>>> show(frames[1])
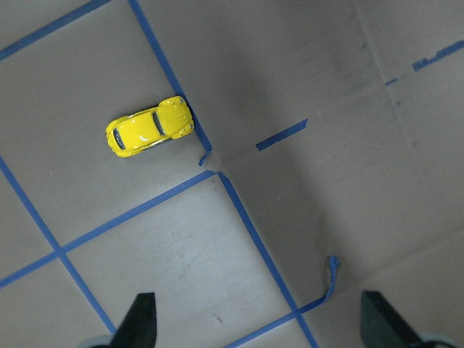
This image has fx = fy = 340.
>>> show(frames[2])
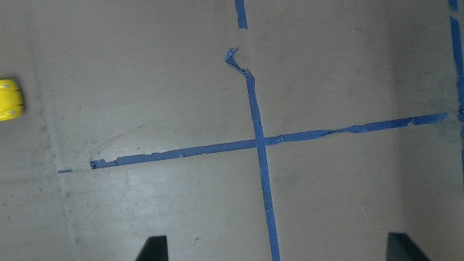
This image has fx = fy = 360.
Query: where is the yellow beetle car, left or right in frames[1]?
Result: left
